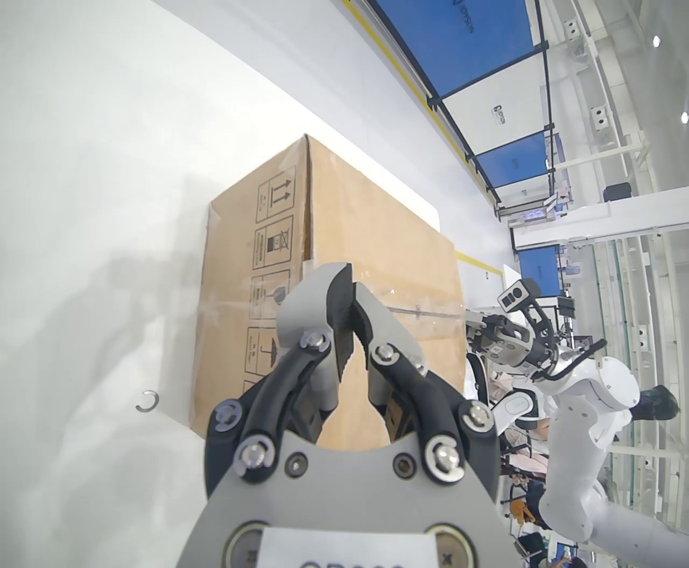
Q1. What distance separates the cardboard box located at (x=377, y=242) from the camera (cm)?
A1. It's 22.8 cm away.

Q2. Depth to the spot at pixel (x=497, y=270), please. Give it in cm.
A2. Maybe 465.2 cm.

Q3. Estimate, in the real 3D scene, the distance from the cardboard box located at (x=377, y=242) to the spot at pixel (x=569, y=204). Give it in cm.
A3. Just about 660.4 cm.

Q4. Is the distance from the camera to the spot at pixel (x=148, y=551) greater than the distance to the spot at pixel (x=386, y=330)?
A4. yes

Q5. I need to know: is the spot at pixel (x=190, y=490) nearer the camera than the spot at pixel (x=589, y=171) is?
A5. yes

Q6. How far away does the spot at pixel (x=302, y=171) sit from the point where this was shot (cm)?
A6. The depth is 17.7 cm.

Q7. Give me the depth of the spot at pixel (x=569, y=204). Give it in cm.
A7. That's 494.4 cm.

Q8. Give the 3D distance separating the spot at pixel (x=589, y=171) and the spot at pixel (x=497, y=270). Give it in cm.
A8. Approximately 262.8 cm.

